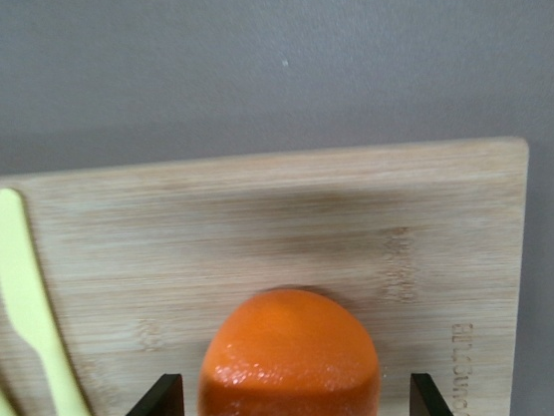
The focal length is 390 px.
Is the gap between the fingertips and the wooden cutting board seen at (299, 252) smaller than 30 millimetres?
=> no
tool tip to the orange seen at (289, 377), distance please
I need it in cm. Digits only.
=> 3.4
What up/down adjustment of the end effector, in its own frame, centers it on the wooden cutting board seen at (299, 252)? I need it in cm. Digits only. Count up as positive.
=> 5.4
